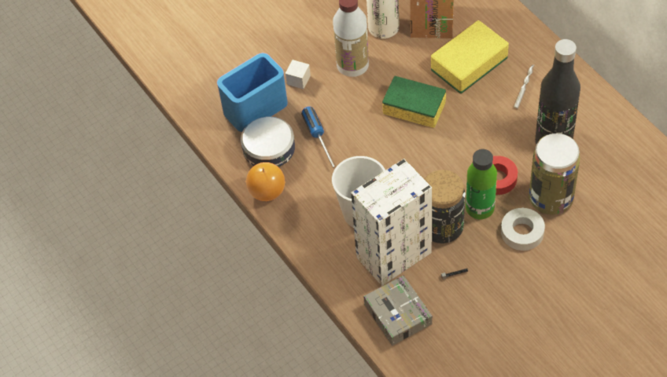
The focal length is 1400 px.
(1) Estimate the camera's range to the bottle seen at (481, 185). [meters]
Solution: ~2.08 metres
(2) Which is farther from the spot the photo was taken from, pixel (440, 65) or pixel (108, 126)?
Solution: pixel (108, 126)
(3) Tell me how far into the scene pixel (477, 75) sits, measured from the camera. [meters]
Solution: ~2.29 metres
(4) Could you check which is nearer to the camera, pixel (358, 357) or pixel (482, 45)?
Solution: pixel (482, 45)
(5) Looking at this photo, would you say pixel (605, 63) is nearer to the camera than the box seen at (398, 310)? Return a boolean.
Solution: false
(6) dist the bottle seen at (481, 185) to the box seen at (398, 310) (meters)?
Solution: ~0.22 metres
